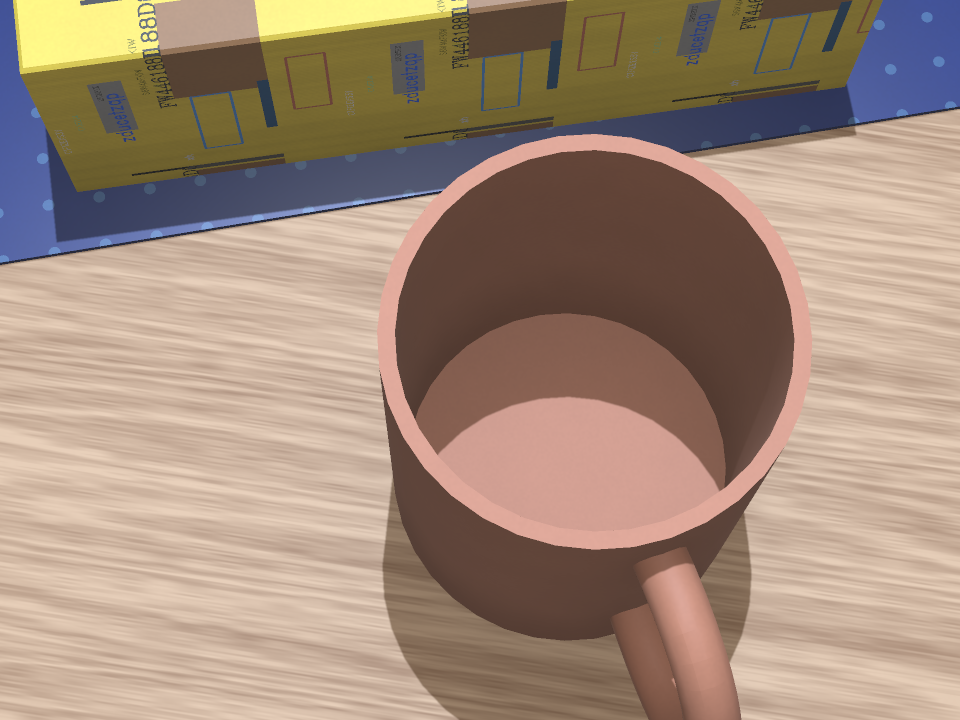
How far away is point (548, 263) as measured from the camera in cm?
40.4

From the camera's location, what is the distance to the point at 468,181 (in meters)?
0.347

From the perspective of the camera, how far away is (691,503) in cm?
42.4

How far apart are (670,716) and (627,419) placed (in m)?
0.073

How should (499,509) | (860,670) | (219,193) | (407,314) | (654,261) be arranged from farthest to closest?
(219,193) > (860,670) > (654,261) > (407,314) > (499,509)

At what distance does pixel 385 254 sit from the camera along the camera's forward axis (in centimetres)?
44.3

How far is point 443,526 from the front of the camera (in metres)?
0.361

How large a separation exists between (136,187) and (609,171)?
0.434ft

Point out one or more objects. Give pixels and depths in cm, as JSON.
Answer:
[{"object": "mug", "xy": [592, 397], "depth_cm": 43.0}]

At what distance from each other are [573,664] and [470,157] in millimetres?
114

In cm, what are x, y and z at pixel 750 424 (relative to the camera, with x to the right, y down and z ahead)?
(5.2, 1.2, 39.0)

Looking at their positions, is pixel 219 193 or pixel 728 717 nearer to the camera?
pixel 728 717

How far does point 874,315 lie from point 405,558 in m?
0.115

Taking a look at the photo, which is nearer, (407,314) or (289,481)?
(407,314)

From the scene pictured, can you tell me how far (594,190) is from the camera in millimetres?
367

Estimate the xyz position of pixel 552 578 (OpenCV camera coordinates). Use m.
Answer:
(0.013, 0.038, 0.356)

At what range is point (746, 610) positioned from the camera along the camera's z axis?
1.383ft

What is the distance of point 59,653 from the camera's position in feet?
1.369
